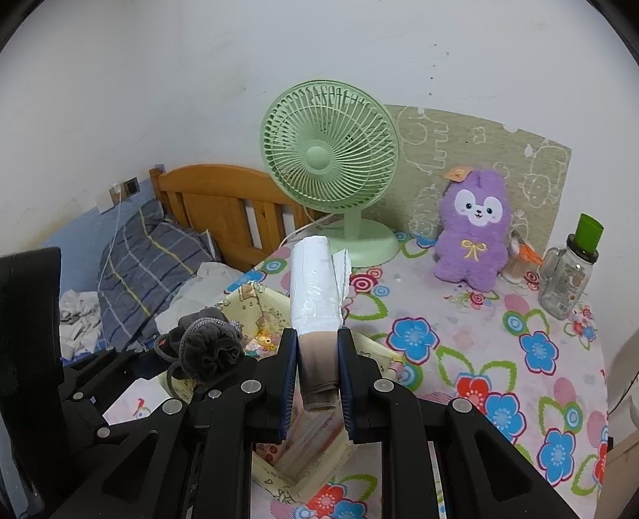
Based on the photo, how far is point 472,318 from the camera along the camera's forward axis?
344mm

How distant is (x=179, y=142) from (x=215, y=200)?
0.333 m

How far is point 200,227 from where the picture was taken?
102.6 cm

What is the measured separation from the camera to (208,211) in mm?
925

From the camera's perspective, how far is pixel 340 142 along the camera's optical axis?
31.5 centimetres

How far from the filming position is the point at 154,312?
0.727 metres

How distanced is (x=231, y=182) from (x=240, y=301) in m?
0.591

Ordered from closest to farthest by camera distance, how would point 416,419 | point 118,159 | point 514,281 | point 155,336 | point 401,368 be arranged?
point 416,419, point 401,368, point 514,281, point 155,336, point 118,159

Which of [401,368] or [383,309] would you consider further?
[383,309]

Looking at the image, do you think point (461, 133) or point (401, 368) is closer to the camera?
point (401, 368)

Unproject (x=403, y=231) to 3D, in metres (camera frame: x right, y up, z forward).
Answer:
(0.198, 0.068, 0.580)

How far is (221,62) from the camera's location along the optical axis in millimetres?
564

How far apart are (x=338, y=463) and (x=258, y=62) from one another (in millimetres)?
789

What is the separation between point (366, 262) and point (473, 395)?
29.8cm

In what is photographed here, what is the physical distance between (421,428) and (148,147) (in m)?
1.469

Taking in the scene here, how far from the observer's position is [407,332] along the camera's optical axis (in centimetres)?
33.9

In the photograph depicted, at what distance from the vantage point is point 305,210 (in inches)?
25.48

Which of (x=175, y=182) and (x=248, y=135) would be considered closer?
(x=248, y=135)

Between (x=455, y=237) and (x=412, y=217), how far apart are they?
168 mm

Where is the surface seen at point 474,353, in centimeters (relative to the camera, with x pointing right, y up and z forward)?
(21.6, -12.8, 29.1)

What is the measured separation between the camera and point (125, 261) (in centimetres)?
82.2

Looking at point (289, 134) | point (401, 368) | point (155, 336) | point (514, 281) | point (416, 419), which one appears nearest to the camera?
point (416, 419)

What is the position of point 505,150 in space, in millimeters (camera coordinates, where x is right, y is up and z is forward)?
(351, 211, 358)
